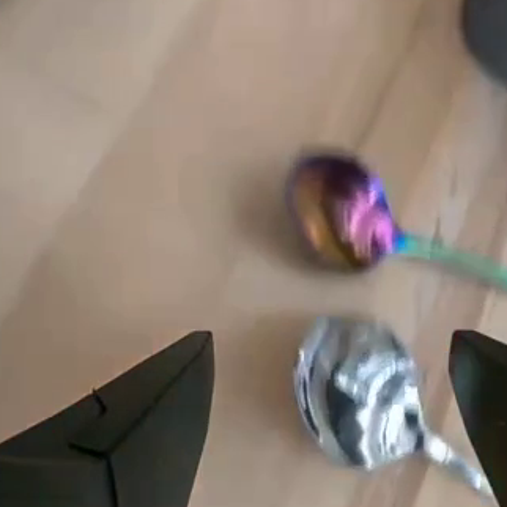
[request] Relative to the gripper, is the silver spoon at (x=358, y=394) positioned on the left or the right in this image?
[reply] right
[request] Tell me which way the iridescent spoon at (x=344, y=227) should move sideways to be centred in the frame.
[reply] left
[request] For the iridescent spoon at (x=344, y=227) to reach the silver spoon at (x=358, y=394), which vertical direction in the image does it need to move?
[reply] down
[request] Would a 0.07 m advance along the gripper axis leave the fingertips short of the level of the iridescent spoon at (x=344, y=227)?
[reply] no
